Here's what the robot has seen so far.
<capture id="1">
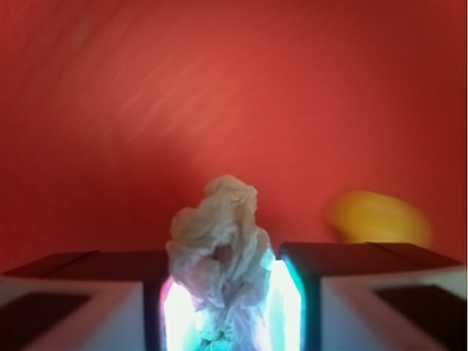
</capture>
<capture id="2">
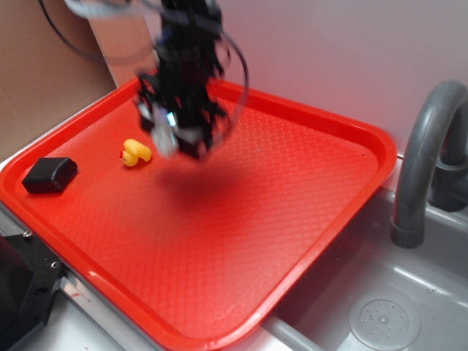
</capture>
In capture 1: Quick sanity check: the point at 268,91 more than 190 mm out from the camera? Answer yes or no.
no
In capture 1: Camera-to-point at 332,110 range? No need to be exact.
112 mm
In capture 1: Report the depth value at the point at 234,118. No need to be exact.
108 mm
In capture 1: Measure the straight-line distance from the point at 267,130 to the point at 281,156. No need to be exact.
14 mm
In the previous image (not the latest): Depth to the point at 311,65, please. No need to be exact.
108 mm
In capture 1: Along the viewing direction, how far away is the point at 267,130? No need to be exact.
110 mm
